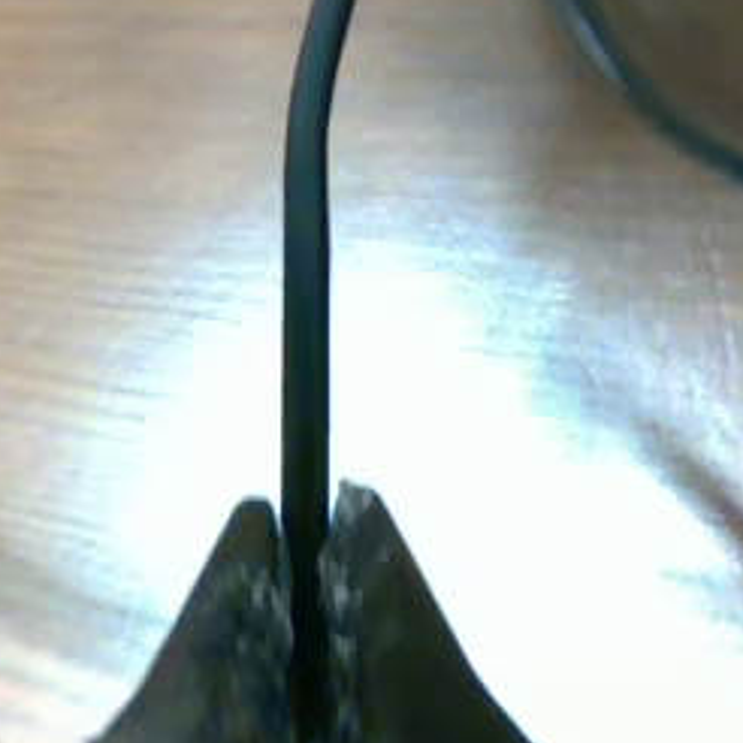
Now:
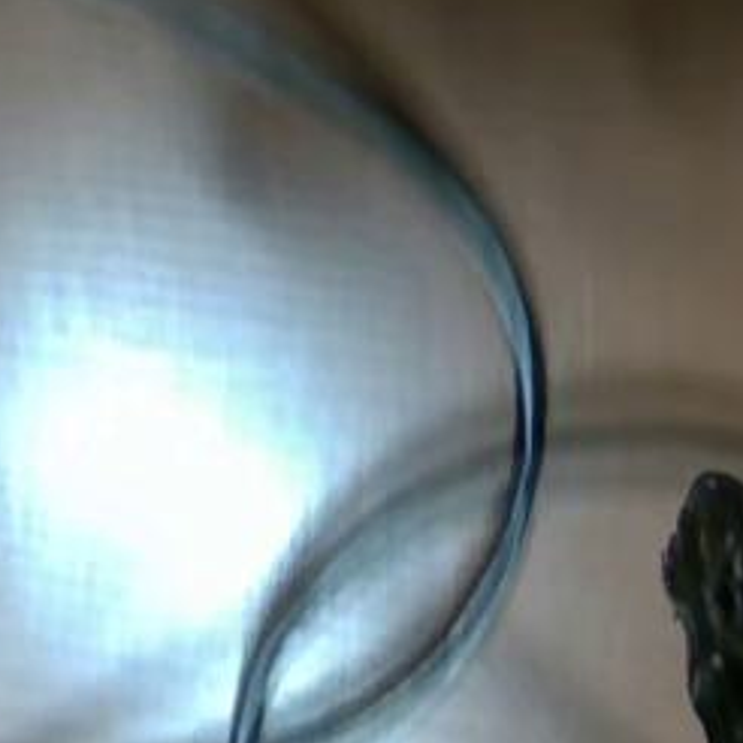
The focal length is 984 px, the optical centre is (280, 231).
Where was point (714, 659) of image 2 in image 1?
on the gripper
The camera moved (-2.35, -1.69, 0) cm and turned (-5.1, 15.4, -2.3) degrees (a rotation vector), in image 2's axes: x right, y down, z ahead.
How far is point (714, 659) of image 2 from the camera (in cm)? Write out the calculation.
Match in image 1: it moves with the camera, so can't triangulate
Estimated depth ~ 8.6 cm
